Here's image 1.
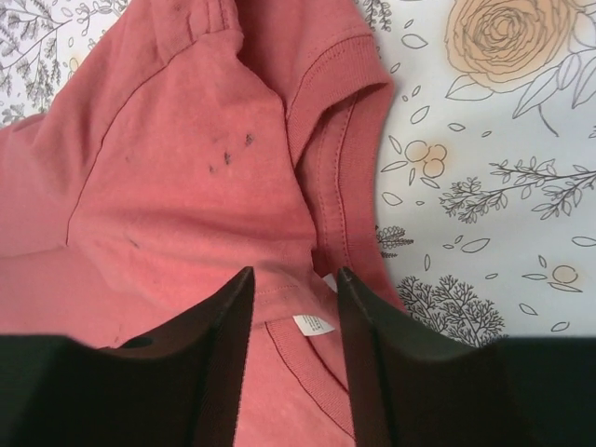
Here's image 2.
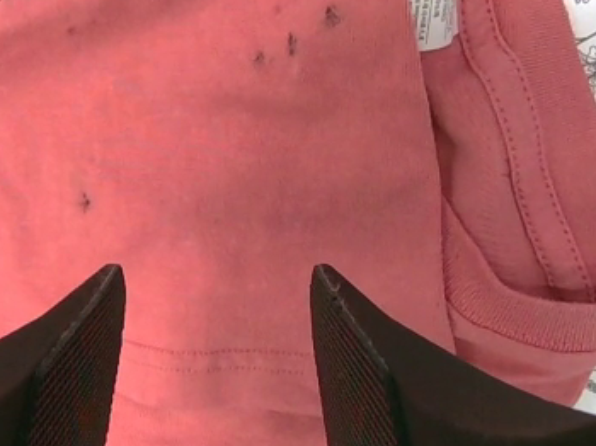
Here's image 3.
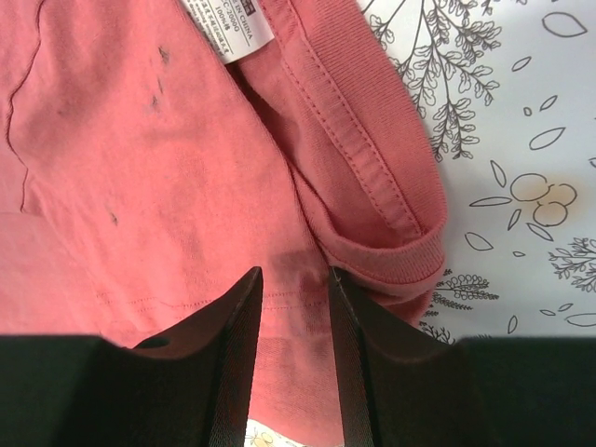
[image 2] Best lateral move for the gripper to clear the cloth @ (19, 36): right.
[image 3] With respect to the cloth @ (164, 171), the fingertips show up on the right side of the frame.
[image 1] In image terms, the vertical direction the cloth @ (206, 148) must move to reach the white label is down.
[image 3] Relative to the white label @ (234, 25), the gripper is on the right.
